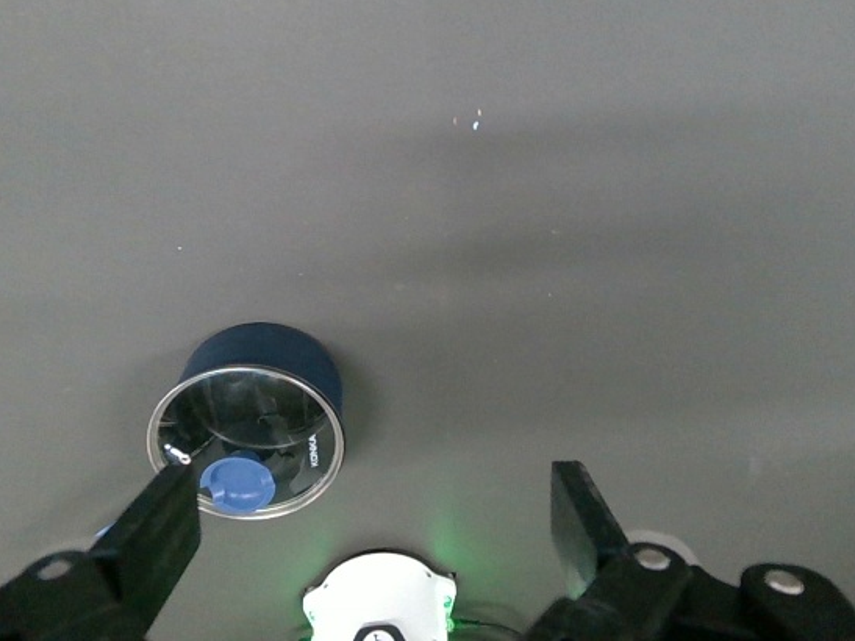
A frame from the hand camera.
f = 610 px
### Which way, and how far, should the hand shift sideways to be centered on the blue saucepan at (250, 419)?
(A) right: 137 mm
(B) left: 137 mm
B

### How far away along the pointing direction is the blue saucepan at (250, 419) from the gripper fingertips?
(A) 369 mm
(B) 610 mm
A

